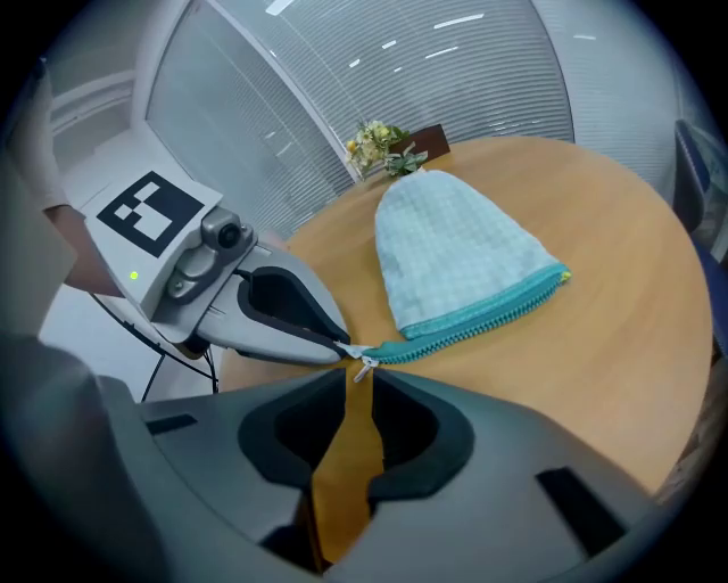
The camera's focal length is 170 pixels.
Of the two, the spot at pixel (362, 186) and the spot at pixel (234, 394), the one nearest the camera is the spot at pixel (234, 394).
In this image, the depth of the spot at pixel (291, 154) is roughly 28.9 in.
The distance between the lens and the spot at pixel (513, 367) is 3.2 in.
Going straight from the spot at pixel (354, 350) to the spot at pixel (513, 367) covers 4.4 in.
The vector from the spot at pixel (388, 203) to the spot at pixel (291, 154) has a length of 36.0 in.
Seen from the camera, the spot at pixel (308, 337) lies at a depth of 4.4 in.
The distance of the spot at pixel (362, 186) from the spot at pixel (234, 394) is about 30.7 in.
